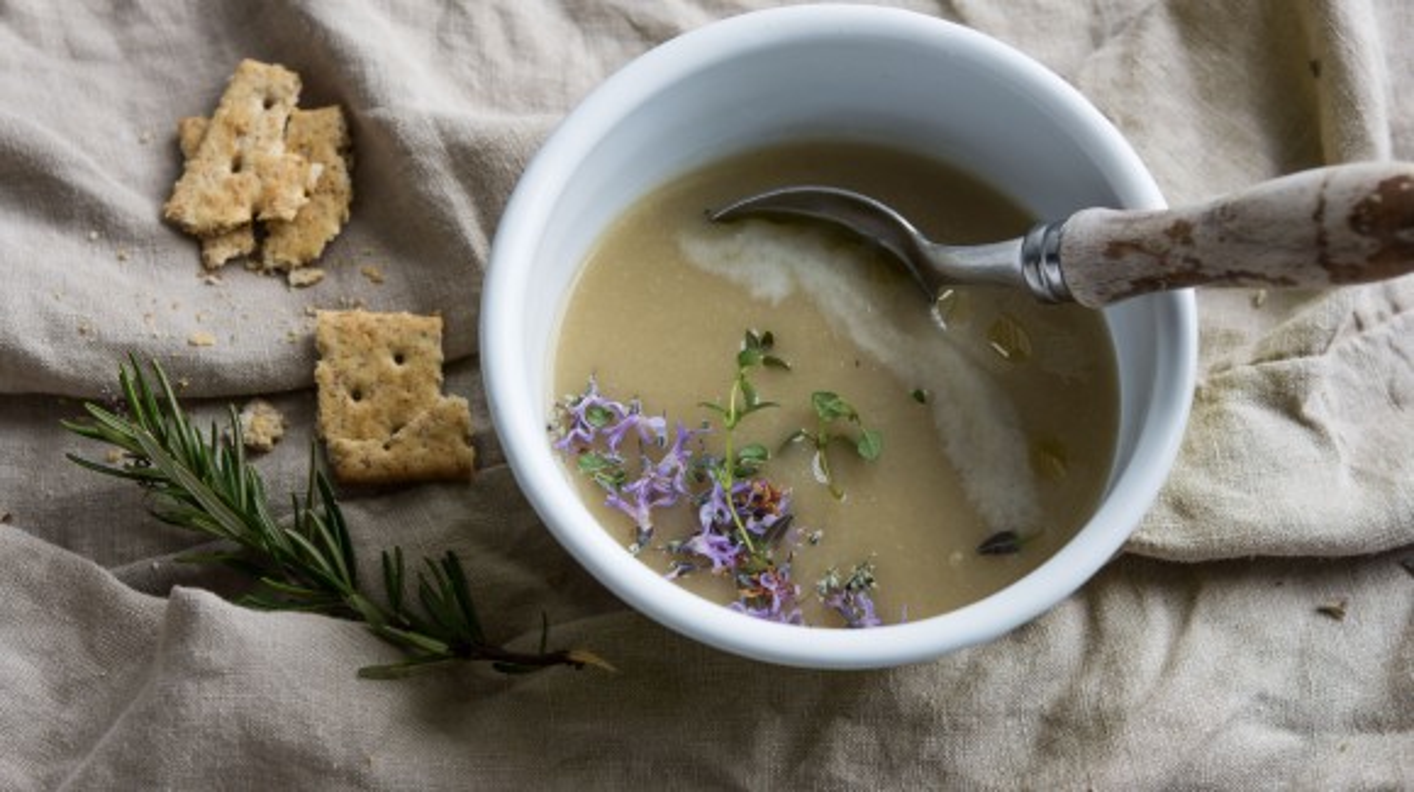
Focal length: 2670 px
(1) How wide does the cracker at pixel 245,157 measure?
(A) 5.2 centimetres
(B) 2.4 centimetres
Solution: B
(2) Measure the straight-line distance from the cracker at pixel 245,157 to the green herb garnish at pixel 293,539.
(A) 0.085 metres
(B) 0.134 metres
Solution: A
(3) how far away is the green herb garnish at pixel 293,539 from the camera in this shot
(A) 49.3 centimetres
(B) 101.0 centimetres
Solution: A
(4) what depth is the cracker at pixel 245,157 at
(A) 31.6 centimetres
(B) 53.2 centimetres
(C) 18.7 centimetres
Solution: B
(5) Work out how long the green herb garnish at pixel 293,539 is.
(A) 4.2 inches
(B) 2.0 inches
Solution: A
